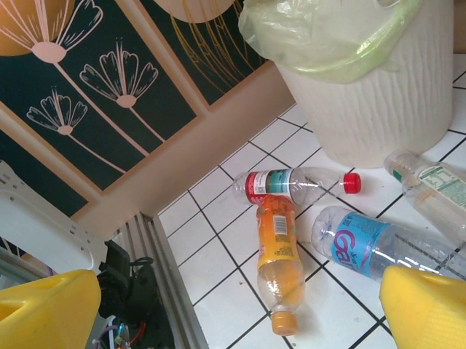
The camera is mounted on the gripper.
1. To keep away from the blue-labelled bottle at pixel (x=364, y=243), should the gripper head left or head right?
Left
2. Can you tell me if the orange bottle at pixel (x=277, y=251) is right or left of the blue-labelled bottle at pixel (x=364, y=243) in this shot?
Left
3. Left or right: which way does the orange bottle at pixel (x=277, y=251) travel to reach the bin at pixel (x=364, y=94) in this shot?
Right
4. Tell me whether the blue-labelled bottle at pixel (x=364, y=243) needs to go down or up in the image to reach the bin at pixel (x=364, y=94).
Up
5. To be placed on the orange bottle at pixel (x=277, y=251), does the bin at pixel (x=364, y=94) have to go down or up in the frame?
Down
